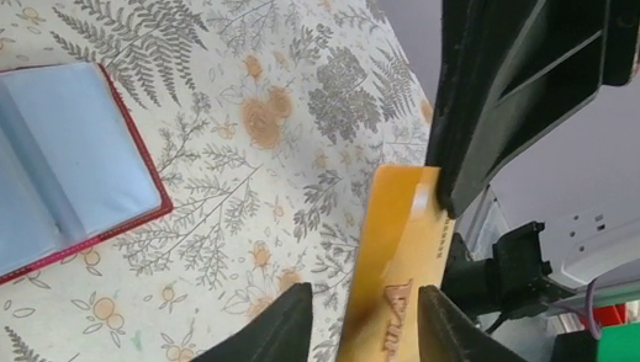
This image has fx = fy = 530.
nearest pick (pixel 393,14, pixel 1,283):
Pixel 1,283
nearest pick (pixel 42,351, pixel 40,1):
Pixel 42,351
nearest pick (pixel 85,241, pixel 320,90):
Pixel 85,241
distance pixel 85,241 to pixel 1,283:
5 centimeters
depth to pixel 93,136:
32 centimeters
